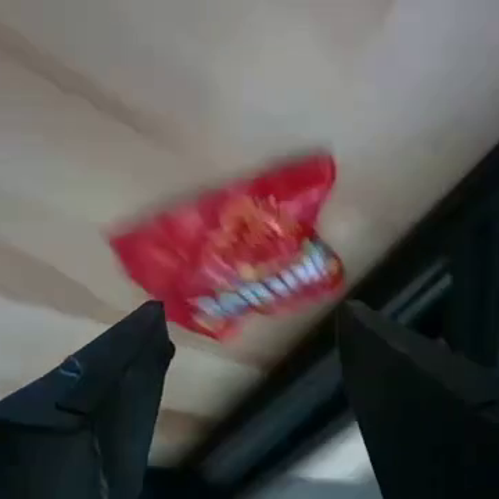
Input: whats the distance to the red packet from the gripper fingers
Output: Roughly 2.6in.
